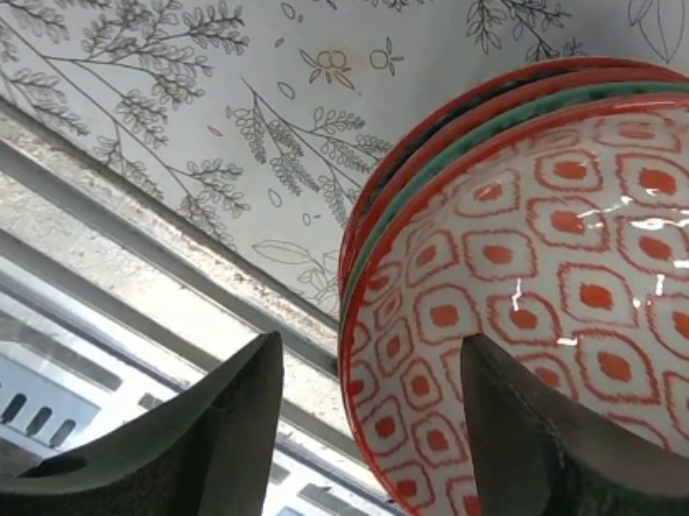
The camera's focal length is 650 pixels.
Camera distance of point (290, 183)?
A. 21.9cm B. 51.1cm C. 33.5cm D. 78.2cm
A. 21.9cm
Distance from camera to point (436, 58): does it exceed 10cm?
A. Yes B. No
A. Yes
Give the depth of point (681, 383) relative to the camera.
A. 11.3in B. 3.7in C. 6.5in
C. 6.5in
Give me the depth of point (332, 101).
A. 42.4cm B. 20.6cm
B. 20.6cm
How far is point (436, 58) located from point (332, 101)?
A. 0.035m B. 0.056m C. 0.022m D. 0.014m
A. 0.035m
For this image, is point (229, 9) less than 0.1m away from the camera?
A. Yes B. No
B. No
